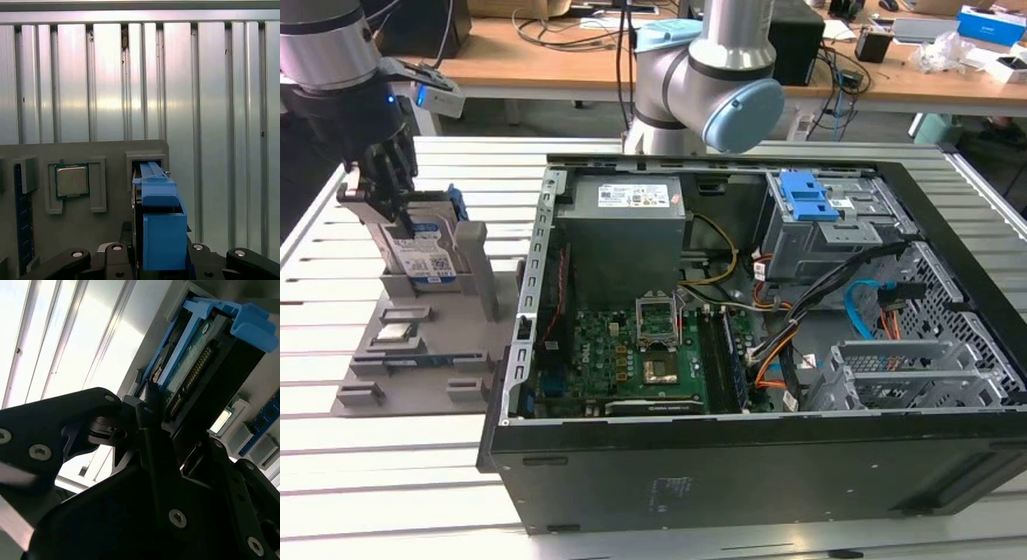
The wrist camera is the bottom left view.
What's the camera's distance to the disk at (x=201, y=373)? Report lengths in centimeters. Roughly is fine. about 10 cm
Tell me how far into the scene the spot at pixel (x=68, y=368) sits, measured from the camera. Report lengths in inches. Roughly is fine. about 10 in
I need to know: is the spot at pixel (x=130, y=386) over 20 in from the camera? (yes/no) no
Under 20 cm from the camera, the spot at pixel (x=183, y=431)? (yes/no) yes
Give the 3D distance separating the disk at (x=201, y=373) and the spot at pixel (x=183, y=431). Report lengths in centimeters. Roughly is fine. about 3 cm
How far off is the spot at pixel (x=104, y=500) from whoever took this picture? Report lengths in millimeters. about 69 mm
